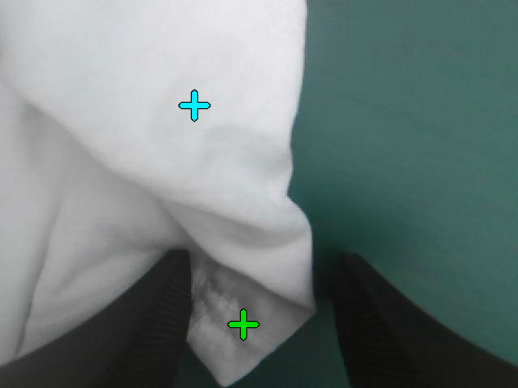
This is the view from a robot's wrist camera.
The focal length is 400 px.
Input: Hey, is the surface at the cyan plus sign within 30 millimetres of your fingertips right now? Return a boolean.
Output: false
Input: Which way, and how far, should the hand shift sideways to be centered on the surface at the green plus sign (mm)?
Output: 6 to the left
